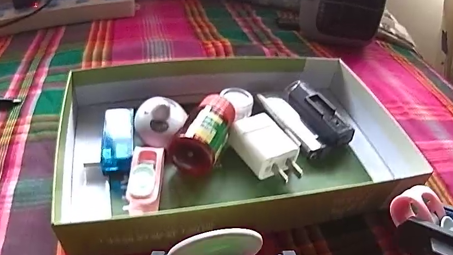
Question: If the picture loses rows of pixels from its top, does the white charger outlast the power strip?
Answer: Yes.

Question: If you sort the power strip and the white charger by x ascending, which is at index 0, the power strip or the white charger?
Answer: The power strip.

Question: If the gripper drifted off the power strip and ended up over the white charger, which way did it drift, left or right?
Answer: Right.

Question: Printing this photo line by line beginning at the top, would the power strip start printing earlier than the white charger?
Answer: Yes.

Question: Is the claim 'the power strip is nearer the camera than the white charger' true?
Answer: No.

